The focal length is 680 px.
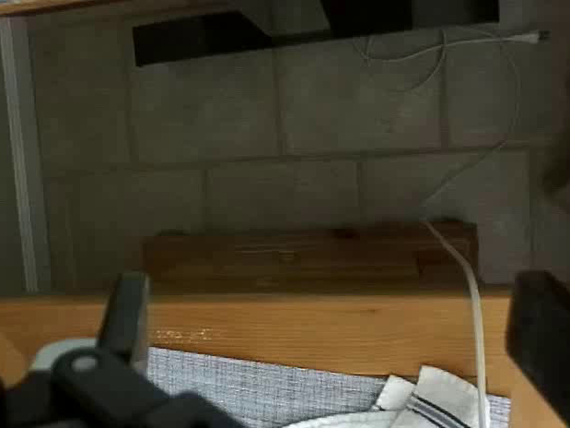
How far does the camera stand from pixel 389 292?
2.313 ft

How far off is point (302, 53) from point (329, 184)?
0.865 ft

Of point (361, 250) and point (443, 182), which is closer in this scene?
point (361, 250)

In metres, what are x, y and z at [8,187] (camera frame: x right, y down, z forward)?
(-0.590, -0.056, 1.386)

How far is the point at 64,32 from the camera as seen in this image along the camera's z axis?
143.1 centimetres

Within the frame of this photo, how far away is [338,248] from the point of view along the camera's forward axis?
1272 mm

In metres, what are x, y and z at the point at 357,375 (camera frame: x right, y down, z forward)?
(0.073, 0.167, 0.709)

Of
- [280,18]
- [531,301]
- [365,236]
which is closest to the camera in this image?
[531,301]

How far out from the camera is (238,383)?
72.8 centimetres

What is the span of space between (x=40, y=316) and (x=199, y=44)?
2.292 ft

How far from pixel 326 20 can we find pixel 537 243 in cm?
57.4

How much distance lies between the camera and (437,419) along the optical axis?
0.69m

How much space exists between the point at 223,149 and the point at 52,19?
48.0 centimetres

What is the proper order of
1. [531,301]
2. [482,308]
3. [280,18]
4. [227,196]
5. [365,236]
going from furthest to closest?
[227,196]
[365,236]
[280,18]
[482,308]
[531,301]

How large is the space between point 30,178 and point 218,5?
1.822ft

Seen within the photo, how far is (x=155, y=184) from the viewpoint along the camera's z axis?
56.62 inches

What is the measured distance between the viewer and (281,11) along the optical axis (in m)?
1.22

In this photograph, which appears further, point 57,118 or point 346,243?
point 57,118

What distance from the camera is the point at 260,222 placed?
1.41 meters

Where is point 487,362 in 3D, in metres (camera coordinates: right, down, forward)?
(0.194, 0.145, 0.684)

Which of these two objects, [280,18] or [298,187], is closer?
[280,18]

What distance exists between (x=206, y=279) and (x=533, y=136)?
662mm

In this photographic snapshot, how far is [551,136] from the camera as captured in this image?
1.31 m
